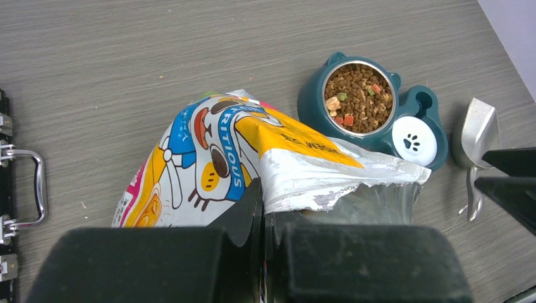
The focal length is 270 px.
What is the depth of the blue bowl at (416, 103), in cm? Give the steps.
True size ≈ 25.3 cm
Edges: (305, 83), (443, 130)
Size in pixels = √((443 − 305)² + (130 − 83)²) = 146 px
Depth = focal length × true size / size in pixels = 270 × 25.3 / 146 = 46.8 cm
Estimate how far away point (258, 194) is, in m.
0.12
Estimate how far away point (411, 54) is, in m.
0.55
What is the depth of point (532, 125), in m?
0.55
